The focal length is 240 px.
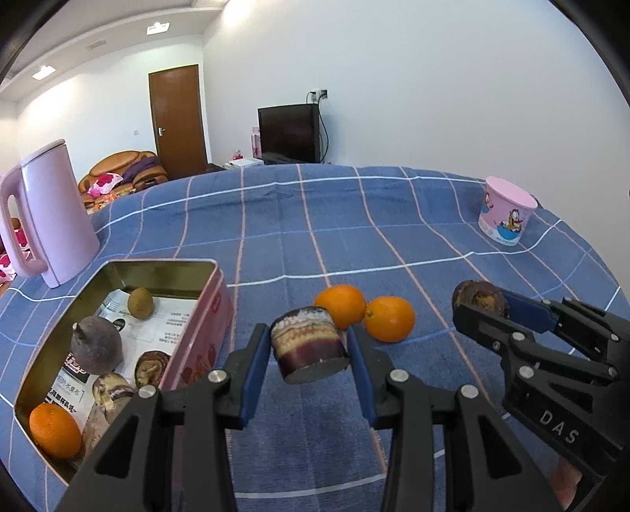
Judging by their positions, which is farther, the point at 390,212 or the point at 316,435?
the point at 390,212

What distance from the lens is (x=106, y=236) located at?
0.32 m

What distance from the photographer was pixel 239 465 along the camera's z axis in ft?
0.33

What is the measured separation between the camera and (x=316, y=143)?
142.4 cm

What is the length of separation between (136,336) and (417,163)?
1.31m

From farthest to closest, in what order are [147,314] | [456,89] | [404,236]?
[456,89] > [404,236] > [147,314]

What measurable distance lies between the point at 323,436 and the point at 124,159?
158.03 inches

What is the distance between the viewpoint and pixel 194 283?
0.20 m

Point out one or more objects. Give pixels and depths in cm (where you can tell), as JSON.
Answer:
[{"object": "pink tin", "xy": [205, 335], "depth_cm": 14.7}, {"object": "tall pink kettle", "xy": [51, 221]}, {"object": "blue checked tablecloth", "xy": [354, 221], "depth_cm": 32.9}, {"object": "dull purple pear-shaped fruit", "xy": [97, 349]}, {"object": "small brown kiwi-like fruit", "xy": [140, 302], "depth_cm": 17.9}, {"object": "pink cartoon cup", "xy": [506, 215], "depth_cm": 26.7}]

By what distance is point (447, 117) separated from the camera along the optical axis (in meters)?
0.82

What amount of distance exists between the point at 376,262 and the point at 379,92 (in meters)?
1.28

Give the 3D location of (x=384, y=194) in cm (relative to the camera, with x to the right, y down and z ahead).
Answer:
(11.7, -11.4, 34.5)

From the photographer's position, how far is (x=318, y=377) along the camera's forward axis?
0.11m

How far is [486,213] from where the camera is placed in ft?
1.00

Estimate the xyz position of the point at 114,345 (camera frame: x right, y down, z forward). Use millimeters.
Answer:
(-151, 59, 136)

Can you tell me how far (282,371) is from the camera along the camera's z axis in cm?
10.3

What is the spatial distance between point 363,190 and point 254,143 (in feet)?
7.05

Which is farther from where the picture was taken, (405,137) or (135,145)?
(135,145)
